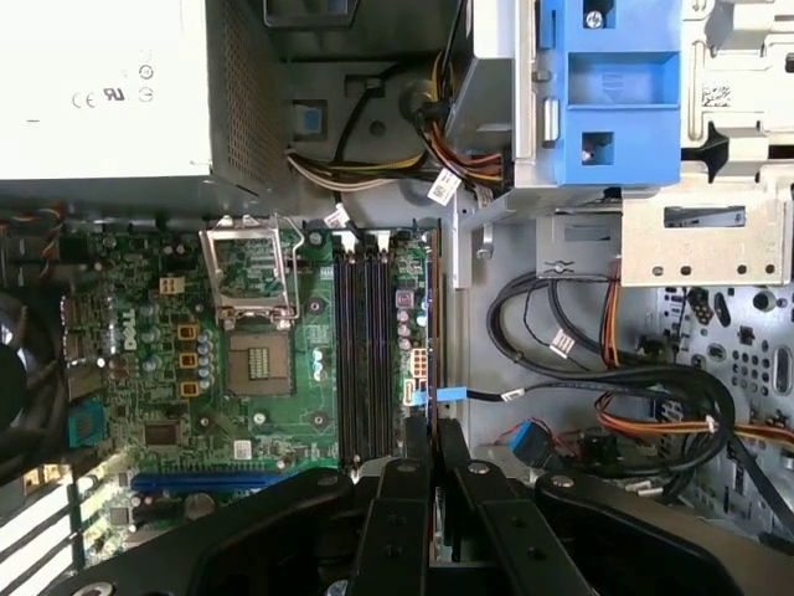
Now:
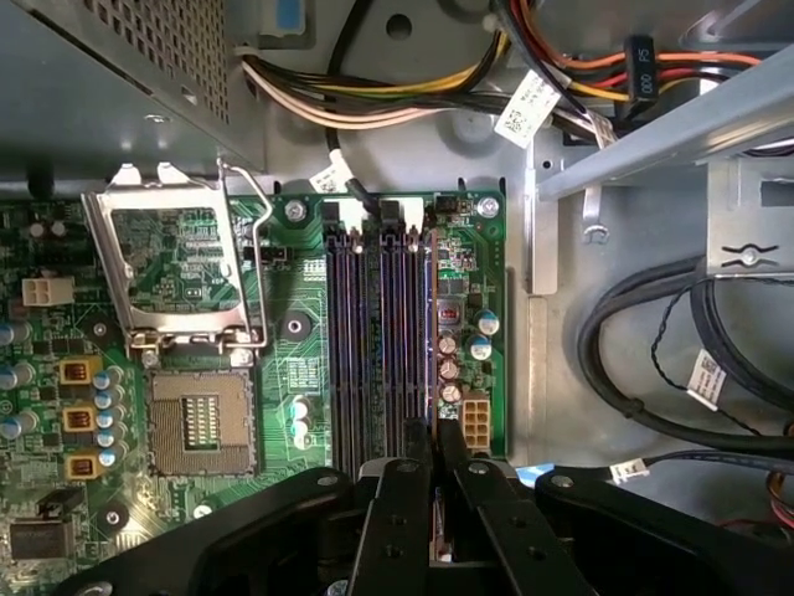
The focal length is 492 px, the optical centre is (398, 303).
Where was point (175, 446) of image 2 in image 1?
[243, 378]
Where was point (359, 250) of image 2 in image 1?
[352, 262]
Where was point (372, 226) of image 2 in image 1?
[360, 248]
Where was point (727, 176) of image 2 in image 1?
[546, 225]
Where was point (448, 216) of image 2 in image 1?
[405, 242]
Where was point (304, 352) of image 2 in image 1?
[320, 321]
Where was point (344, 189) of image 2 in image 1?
[344, 225]
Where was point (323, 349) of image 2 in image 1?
[331, 320]
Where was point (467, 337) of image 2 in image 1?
[416, 313]
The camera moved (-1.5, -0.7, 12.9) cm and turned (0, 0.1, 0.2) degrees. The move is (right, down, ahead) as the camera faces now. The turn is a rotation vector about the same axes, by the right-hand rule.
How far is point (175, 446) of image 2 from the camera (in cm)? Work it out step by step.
Match in image 1: (243, 378)
Lens distortion: small
With the camera's turn undone = (243, 378) rotated by (0, -0.1, -0.2) degrees = (242, 379)
Parallax in x = 242 - 175 = 67 px
Pixels from centre = 242 - 398 = -156 px
Depth = (focal length * move right - pixels from centre * move ahead) / parallax = (492 * (-1.5) - (-156) * 12.9) / 67 = (-738 - (-2012.4)) / 67 = 1274.4 / 67 = 19.0 cm
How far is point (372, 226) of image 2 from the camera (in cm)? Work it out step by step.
Match in image 1: (360, 248)
Lens distortion: small
With the camera's turn undone = (360, 248) rotated by (0, -0.1, -0.2) degrees = (359, 248)
Parallax in y = 248 - 226 = 22 px
Pixels from centre = 248 - 303 = -55 px
Depth = (focal length * move down - pixels from centre * move ahead) / parallax = (492 * (-0.7) - (-55) * 12.9) / 22 = (-344.4 - (-709.5)) / 22 = 365.1 / 22 = 16.6 cm
